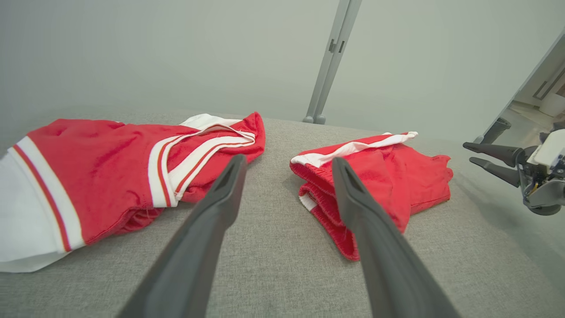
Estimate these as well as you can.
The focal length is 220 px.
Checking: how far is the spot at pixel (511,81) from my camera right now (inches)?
34.1 in
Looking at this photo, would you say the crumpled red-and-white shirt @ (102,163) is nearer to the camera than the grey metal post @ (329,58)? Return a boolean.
true
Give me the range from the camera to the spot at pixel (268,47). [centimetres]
59.2 cm
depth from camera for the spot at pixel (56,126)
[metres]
0.199 m
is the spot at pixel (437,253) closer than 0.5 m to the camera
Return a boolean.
true
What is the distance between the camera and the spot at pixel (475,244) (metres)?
0.254 m
